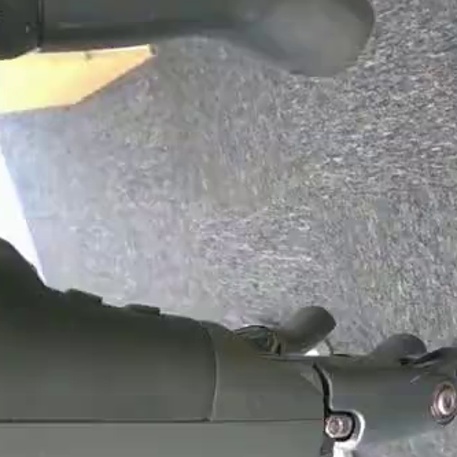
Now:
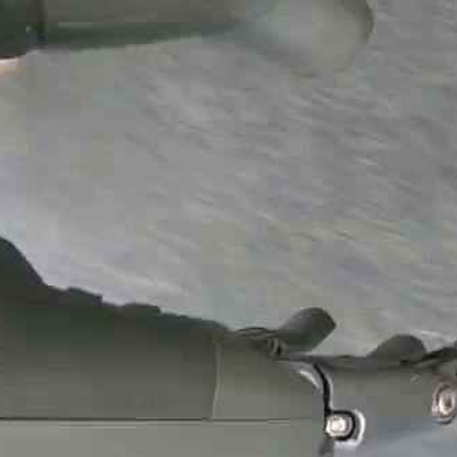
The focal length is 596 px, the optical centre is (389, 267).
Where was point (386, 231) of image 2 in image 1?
out of view
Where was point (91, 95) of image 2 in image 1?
[219, 73]
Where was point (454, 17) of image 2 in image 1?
out of view
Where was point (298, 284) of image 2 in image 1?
[433, 244]
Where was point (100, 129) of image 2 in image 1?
[230, 107]
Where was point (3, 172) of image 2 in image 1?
[151, 166]
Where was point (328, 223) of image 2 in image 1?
out of view
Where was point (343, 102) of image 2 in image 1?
out of view
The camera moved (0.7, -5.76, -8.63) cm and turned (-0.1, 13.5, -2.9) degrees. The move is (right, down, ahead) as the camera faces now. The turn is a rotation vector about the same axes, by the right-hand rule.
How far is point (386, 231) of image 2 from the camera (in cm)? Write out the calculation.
Match in image 1: out of view, so can't triangulate
Estimated depth ≈ 73.8 cm
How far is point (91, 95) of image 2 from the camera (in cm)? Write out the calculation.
Match in image 1: (219, 73)
Lens distortion: small
Corrected for the turn = (219, 73) rotated by (0.1, -13.5, 2.9) degrees = (65, 39)
Disparity in y = 39 − 95 = -56 px
Pixels from centre = 39 − 267 = -228 px
Depth = (focal length × move down − pixels from centre × move ahead) ÷ disparity = (596 × (-5.76) − (-228) × (-8.63)) ÷ (-56) = (-3432.96 − 1967.64) ÷ (-56) = -5400.6 ÷ (-56) = 96.4 cm
